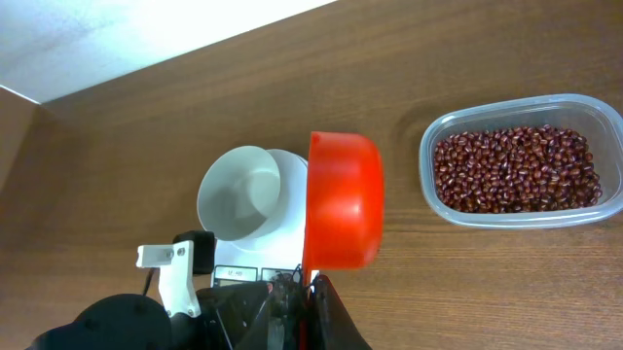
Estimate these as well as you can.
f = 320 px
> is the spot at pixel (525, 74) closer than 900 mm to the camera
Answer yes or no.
Yes
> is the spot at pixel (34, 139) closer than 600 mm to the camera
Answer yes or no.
No
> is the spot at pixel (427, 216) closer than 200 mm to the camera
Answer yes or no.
No
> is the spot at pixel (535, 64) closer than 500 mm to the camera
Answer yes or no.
Yes
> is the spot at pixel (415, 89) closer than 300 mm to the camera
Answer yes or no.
No
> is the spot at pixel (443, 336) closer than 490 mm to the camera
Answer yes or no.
Yes
